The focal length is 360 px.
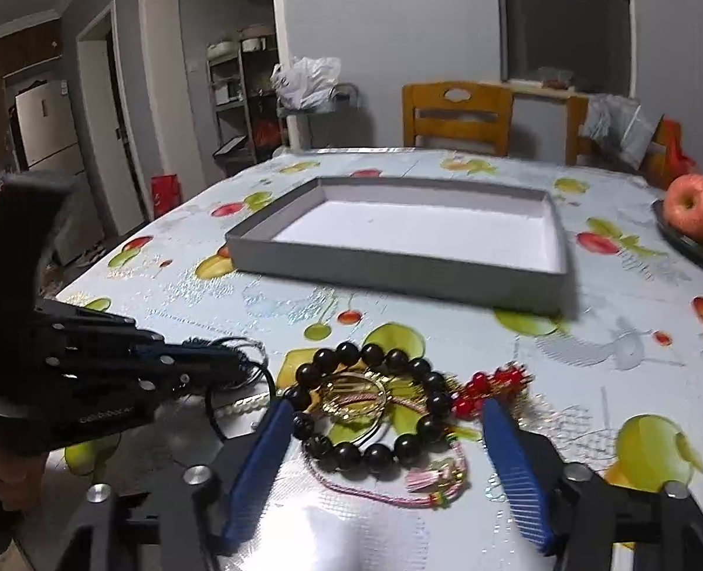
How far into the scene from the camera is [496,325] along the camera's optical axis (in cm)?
23.5

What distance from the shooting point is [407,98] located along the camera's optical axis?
122.8cm

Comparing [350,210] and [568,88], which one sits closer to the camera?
[350,210]

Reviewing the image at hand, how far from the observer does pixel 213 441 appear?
0.179 m

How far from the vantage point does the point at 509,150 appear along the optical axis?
1.248 metres

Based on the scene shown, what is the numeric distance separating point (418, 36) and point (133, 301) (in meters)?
1.369

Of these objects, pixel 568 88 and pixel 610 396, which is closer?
pixel 610 396

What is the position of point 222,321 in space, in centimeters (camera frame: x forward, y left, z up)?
(27.7, 10.4, -2.7)

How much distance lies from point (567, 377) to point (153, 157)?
2742 millimetres

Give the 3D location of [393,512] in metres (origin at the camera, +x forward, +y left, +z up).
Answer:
(0.136, -0.017, -0.100)

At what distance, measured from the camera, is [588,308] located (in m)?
0.237

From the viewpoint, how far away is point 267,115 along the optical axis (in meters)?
2.540

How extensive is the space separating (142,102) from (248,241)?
8.201 feet

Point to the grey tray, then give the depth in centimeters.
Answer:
(389, 273), 27.0 centimeters

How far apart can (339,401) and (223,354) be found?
0.072m

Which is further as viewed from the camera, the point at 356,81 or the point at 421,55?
the point at 356,81

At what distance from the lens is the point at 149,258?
1.365 feet

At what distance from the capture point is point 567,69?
1028 mm

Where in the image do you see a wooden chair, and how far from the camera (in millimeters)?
(456, 118), 1230 millimeters

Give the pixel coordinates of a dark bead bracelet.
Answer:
[424, 376]
